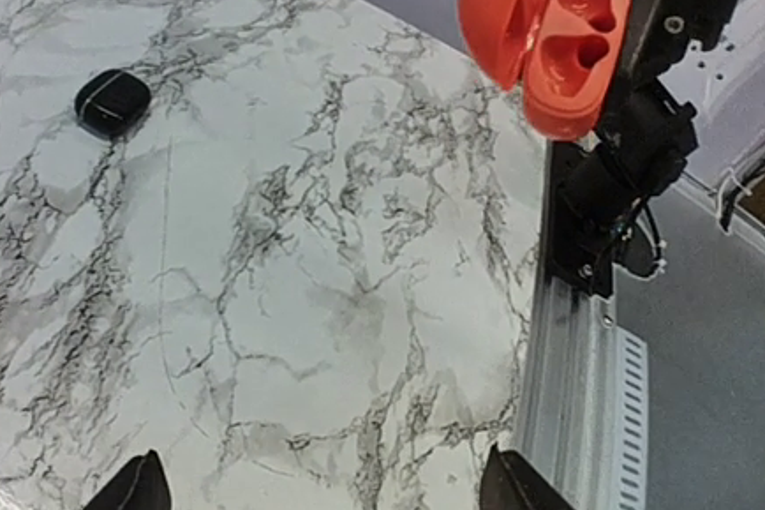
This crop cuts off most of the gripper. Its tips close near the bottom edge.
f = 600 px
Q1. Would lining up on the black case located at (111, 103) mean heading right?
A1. nope

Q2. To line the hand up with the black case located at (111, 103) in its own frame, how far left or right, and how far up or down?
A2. left: 14.3 centimetres, down: 2.9 centimetres

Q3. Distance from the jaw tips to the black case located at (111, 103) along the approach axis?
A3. 31.0 centimetres

